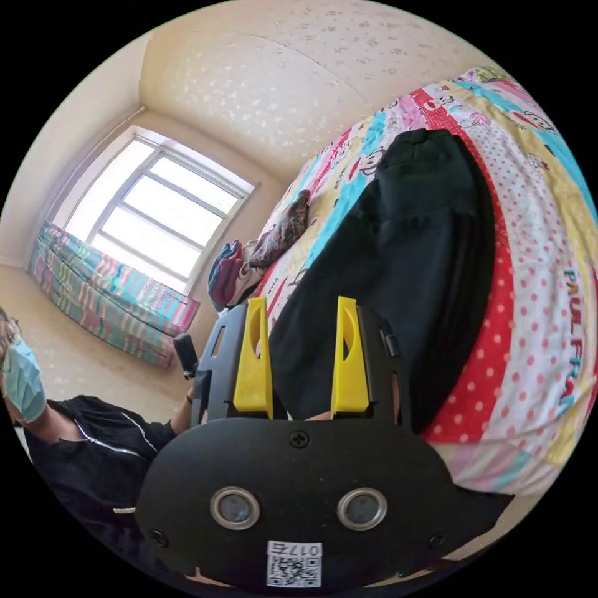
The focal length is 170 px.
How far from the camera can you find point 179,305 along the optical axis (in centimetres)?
126.1

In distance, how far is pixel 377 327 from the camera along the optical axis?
8.9cm

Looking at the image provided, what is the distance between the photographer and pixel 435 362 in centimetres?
12.1

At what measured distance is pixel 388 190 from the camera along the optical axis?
25.5 cm

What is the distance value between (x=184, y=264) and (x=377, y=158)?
1.769 metres

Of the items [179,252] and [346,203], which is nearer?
[346,203]

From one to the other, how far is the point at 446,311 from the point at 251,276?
707mm

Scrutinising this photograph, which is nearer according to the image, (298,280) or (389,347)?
(389,347)

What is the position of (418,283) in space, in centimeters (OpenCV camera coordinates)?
(12.8, -2.2, 15.8)

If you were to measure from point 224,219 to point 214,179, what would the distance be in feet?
1.853

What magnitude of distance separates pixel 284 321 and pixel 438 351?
0.233 m

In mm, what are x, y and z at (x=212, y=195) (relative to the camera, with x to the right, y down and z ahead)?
(-978, -1224, 1606)

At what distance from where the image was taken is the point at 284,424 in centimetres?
4.8

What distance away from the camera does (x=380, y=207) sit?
0.870ft

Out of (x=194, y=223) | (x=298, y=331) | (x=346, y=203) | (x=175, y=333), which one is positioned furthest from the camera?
(x=194, y=223)

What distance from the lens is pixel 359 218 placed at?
0.272 metres

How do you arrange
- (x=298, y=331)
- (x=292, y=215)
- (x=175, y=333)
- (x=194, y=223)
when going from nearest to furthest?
(x=298, y=331) < (x=292, y=215) < (x=175, y=333) < (x=194, y=223)

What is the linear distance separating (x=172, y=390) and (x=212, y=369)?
64.76 inches

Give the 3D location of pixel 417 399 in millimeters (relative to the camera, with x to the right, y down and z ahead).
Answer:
(106, 85, 120)

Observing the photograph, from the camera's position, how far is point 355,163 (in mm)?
517

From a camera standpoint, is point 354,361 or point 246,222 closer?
point 354,361

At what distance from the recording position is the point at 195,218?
59.67 inches

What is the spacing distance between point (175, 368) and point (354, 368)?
1.764m
